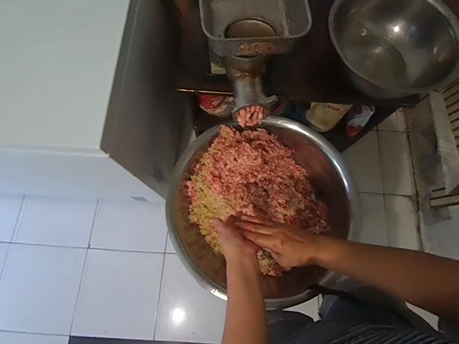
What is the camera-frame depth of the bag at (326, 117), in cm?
93.5
